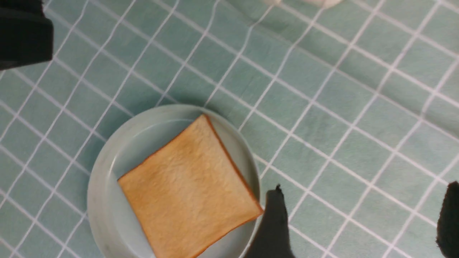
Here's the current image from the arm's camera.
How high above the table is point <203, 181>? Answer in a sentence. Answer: Measured up from the table, point <203, 181> is at 3.9 cm.
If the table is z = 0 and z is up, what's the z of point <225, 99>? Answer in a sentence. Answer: Relative to the table, the height of point <225, 99> is 0.0 cm.
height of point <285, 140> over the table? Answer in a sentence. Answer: Point <285, 140> is 0.0 cm above the table.
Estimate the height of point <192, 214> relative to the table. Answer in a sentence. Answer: Relative to the table, the height of point <192, 214> is 3.9 cm.
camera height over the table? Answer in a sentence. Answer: The camera is 34.6 cm above the table.
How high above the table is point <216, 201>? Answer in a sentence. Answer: Relative to the table, the height of point <216, 201> is 4.0 cm.
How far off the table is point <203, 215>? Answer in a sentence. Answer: Relative to the table, the height of point <203, 215> is 4.0 cm.
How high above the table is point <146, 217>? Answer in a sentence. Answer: Measured up from the table, point <146, 217> is at 3.3 cm.
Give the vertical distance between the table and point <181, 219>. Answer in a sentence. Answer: Relative to the table, the height of point <181, 219> is 3.8 cm.
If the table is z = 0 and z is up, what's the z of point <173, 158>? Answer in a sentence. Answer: Relative to the table, the height of point <173, 158> is 3.4 cm.
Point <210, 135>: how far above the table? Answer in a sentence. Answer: Measured up from the table, point <210, 135> is at 3.4 cm.
